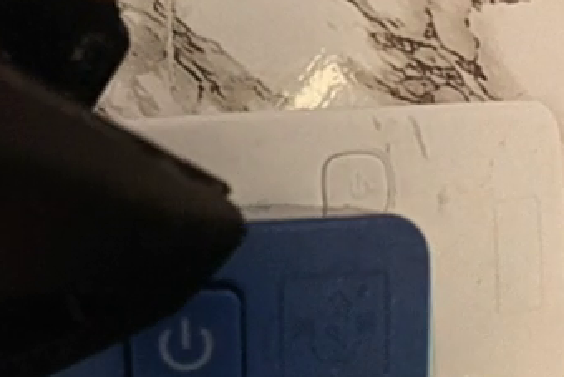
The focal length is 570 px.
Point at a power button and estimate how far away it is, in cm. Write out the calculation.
Pixel: (188, 356)
Edge pixels: (130, 343), (241, 343)
Size in pixels = 241 - 130 = 111 px
Actual size: about 1.2 cm
Distance from the camera = focal length * actual size / size in pixels = 570 * 1.2 / 111 = 6.2 cm
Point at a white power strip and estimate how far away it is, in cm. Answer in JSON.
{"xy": [471, 171], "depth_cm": 12.8}
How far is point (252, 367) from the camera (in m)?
0.06
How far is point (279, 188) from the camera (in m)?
0.12
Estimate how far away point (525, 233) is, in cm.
12.8
